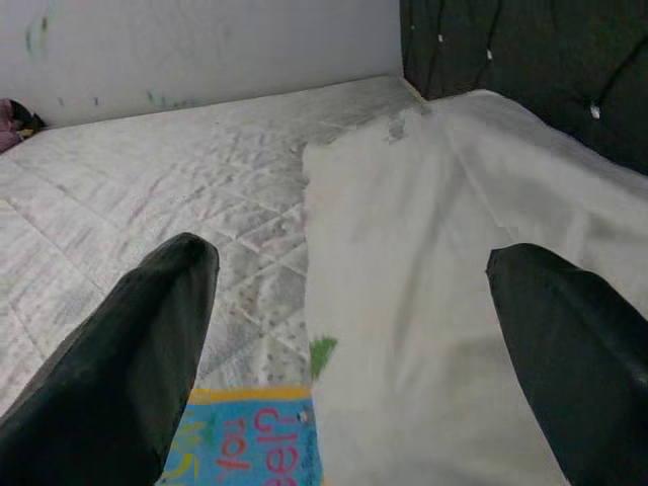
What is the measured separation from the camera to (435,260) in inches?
11.77

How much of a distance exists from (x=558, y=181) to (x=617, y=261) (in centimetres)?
9.7

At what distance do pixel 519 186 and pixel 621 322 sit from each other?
0.917 feet

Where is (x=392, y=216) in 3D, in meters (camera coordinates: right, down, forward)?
(0.060, -0.020, 0.362)

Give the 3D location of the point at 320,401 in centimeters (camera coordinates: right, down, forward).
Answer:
(-0.3, 12.2, 30.9)

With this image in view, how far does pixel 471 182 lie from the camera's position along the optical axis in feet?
1.13

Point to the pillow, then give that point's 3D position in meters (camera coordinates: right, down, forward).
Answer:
(456, 305), at (0.085, 0.043, 0.265)

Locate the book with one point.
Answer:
(248, 450)

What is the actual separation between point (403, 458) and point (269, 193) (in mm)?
591

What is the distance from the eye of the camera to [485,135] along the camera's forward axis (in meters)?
0.39

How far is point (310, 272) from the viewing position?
1.411 feet

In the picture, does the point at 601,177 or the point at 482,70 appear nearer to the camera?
the point at 601,177

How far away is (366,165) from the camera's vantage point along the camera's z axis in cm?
45.9

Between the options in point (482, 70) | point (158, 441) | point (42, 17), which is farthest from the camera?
point (42, 17)

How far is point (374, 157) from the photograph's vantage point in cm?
46.3

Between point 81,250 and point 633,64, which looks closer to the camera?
point 633,64

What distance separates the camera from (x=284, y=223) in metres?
0.68

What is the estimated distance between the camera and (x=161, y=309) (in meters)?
0.07

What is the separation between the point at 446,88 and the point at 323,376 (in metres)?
0.77
